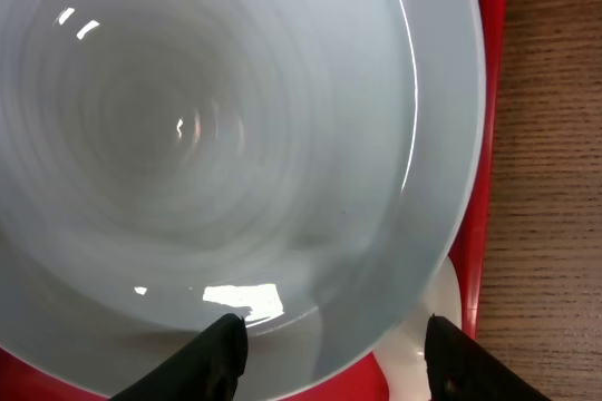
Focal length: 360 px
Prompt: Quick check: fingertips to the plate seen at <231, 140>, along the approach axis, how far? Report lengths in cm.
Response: About 3.6 centimetres.

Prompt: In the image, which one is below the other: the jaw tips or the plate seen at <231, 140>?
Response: The jaw tips.

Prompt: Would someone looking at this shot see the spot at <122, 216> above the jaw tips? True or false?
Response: True.

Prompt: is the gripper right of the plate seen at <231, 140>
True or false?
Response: True.

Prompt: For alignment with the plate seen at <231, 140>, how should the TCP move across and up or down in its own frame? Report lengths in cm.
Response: Left: 3.1 centimetres, up: 4.2 centimetres.

